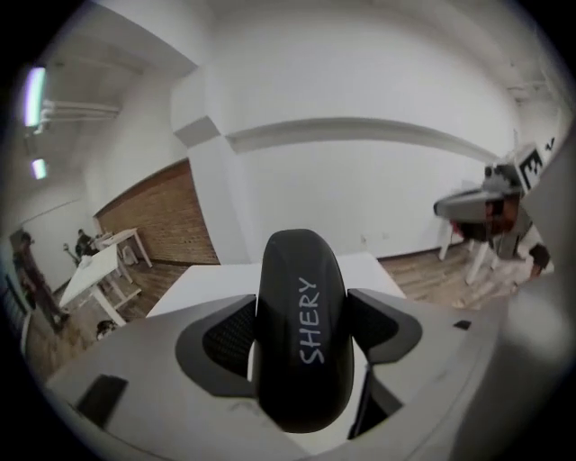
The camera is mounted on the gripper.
**Question:** Give me the depth of the spot at pixel (317, 182).
A: 1117 millimeters
B: 5170 millimeters
C: 2403 millimeters
**Answer:** A

**Question:** Given the spot at pixel (347, 162) and the spot at pixel (409, 260), return the one closer to the camera.
A: the spot at pixel (347, 162)
B: the spot at pixel (409, 260)
**Answer:** A

**Question:** is the spot at pixel (276, 269) further away than 80 millimeters from cam
A: Yes
B: No
**Answer:** A

**Question:** distance camera the spot at pixel (278, 112)
A: 790 millimeters
B: 4505 millimeters
C: 2521 millimeters
D: 1411 millimeters
**Answer:** A

